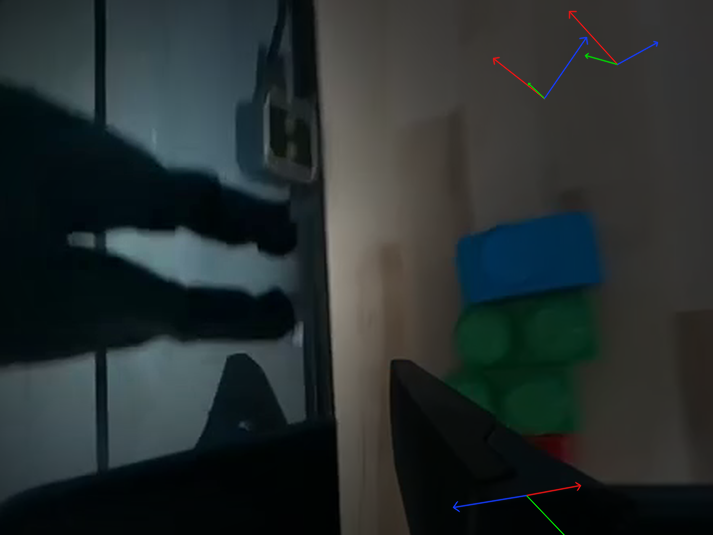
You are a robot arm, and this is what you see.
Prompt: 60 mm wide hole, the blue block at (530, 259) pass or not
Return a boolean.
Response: true

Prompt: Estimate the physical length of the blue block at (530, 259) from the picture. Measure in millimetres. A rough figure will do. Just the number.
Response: 62

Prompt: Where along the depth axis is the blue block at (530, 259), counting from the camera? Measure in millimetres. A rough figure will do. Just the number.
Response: 226

